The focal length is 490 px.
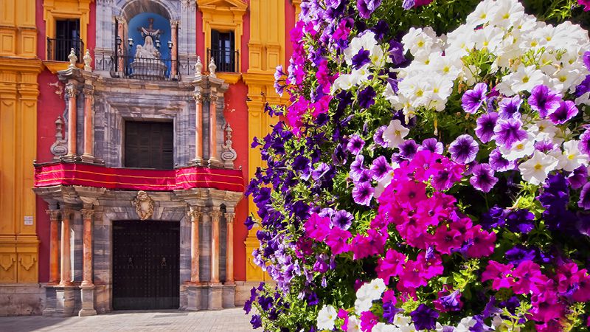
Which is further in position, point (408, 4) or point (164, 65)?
point (164, 65)

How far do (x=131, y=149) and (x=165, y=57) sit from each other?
316 centimetres

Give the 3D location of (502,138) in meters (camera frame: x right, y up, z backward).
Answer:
(0.70, 0.09, -1.64)

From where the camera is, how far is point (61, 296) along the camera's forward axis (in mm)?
12320

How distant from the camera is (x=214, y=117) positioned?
13.9 meters

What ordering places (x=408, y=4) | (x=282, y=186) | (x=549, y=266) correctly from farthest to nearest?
(x=282, y=186), (x=408, y=4), (x=549, y=266)

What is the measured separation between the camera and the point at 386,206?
170cm

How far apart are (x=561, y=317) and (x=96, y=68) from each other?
1411 cm

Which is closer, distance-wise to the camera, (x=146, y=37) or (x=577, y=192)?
(x=577, y=192)

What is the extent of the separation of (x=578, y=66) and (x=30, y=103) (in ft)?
46.7

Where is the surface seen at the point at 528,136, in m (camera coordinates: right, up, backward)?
(0.78, 0.10, -1.63)

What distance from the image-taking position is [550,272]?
1.63 meters

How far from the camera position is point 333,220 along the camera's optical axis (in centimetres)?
206

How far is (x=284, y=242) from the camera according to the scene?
2502mm

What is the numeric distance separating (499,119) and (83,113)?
44.2 ft

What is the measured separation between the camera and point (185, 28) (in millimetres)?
14344

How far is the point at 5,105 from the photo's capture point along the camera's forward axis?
1314 centimetres

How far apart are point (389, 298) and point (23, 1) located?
49.3ft

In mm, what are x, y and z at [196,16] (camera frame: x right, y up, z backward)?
(-2915, 4422, -14445)

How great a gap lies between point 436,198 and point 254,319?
1.60m

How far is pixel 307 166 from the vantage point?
7.84 feet

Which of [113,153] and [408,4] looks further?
[113,153]

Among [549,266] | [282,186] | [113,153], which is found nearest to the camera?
[549,266]
